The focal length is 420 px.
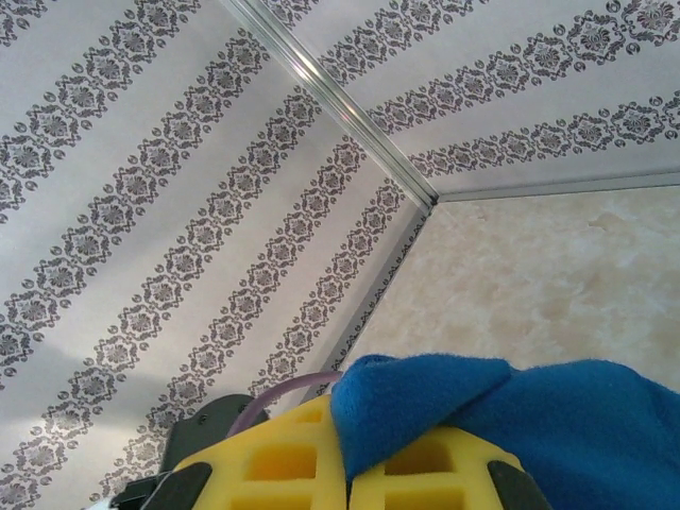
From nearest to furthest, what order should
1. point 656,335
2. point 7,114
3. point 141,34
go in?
point 656,335
point 7,114
point 141,34

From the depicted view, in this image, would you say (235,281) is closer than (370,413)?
No

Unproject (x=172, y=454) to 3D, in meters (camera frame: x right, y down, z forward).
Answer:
(-0.098, 0.114, 0.244)

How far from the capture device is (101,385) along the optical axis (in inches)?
26.11

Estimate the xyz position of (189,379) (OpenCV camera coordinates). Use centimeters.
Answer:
(-26.5, 21.2, 73.3)

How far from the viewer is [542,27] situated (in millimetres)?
497

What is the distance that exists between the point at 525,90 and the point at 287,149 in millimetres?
419

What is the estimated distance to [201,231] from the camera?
72.6cm

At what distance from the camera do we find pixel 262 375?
801 millimetres

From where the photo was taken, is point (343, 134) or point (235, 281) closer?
point (235, 281)

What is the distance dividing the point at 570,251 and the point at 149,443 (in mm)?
733

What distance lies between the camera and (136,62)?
65.5cm

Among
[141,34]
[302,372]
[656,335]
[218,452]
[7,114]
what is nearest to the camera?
[218,452]

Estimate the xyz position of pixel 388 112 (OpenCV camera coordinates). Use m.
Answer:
(0.092, -0.281, 0.794)

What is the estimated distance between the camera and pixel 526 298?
1.920 ft

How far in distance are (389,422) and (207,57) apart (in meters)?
0.775

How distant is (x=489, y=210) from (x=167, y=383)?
64.3cm

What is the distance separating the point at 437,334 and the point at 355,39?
49.7cm

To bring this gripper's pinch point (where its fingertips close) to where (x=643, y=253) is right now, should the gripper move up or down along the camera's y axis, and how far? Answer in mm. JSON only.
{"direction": "up", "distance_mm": 43}

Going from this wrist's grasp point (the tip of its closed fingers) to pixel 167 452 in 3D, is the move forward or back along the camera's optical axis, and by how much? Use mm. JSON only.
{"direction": "forward", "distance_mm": 154}

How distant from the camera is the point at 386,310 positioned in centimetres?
80.2

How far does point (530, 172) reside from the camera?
0.716 meters

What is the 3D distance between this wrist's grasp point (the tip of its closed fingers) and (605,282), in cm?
53.4

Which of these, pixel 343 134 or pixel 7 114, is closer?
pixel 7 114

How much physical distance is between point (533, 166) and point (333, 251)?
1.321ft

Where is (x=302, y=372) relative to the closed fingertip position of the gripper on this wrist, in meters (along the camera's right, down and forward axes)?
(-0.077, 0.193, 0.752)

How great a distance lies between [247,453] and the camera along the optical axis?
6.7cm
